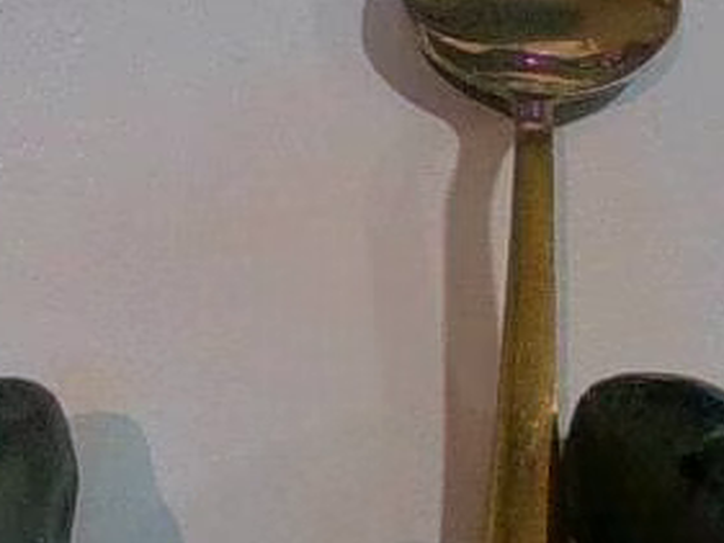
Query: Check whether the distance from the camera to pixel <653, 317> exceeds 30 cm.
Result: no
Query: The gold spoon at <521, 258>: less than 7 cm from camera?
Result: no
Query: Is pixel <457, 29> further back in the scene than pixel <338, 405>?
Result: yes
